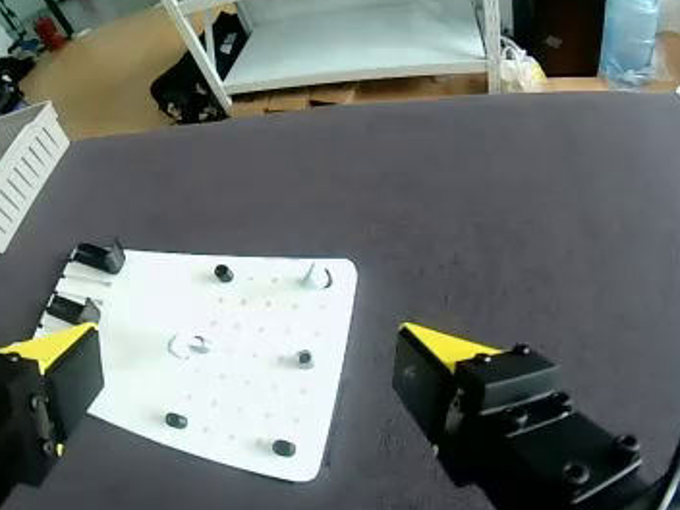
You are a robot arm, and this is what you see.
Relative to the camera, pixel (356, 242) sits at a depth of 32 cm.
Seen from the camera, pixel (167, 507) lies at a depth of 23 cm.
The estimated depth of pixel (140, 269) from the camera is 34 cm.
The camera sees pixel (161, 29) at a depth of 253 cm.
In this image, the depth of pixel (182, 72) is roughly 168 cm.
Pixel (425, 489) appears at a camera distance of 21 cm.
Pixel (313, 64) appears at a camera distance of 150 cm.
